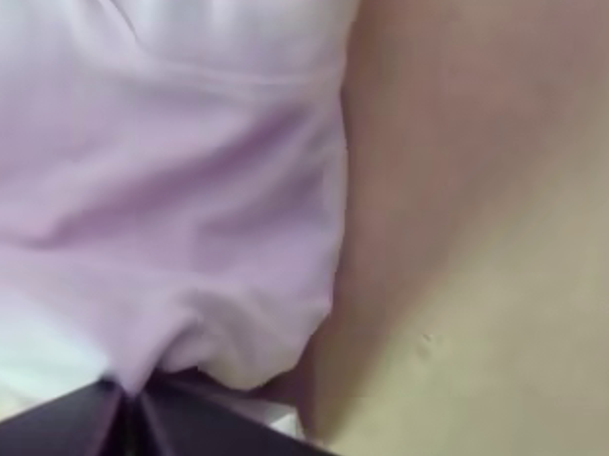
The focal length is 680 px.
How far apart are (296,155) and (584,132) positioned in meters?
0.075

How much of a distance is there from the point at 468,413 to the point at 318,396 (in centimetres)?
4.7

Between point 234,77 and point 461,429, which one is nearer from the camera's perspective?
point 234,77

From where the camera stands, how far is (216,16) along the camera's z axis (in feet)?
0.520

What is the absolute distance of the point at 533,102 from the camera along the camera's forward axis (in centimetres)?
16.3

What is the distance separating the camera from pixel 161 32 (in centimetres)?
16.4

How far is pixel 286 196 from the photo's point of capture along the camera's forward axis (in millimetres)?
172

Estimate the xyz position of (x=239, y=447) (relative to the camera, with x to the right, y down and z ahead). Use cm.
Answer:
(-0.6, 2.3, 6.8)

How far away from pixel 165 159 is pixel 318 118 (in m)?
0.041

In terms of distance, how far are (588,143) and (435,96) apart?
42mm

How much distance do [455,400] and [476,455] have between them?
22 mm

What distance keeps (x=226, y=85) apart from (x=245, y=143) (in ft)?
0.051

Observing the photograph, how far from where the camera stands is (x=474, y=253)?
0.588 feet

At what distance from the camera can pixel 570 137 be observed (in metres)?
0.163

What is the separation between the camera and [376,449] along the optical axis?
207mm

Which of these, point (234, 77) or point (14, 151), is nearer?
point (234, 77)

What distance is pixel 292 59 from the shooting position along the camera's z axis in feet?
0.521

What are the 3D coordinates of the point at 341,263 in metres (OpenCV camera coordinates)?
(0.010, 0.010, 0.187)

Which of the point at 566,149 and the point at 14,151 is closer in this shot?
the point at 566,149

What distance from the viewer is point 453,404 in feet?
0.640

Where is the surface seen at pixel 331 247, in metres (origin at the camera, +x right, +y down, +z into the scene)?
(0.007, 0.005, 0.177)
